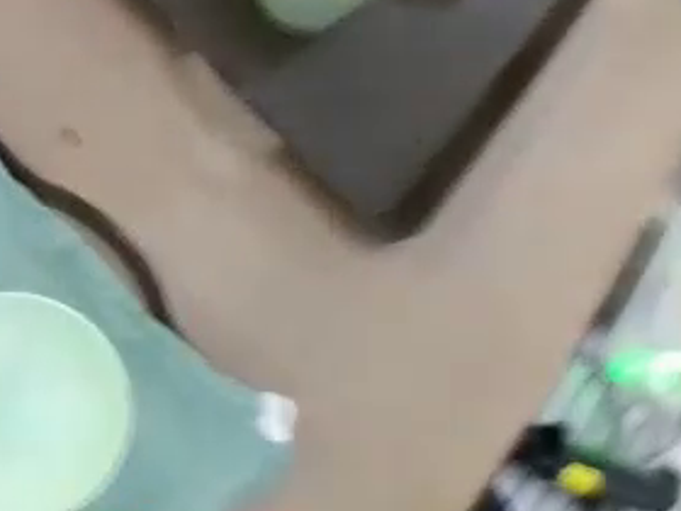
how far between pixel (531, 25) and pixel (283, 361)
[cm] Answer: 35.8 centimetres
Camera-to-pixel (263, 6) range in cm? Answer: 57.7 centimetres
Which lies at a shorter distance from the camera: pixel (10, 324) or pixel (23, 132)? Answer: pixel (10, 324)
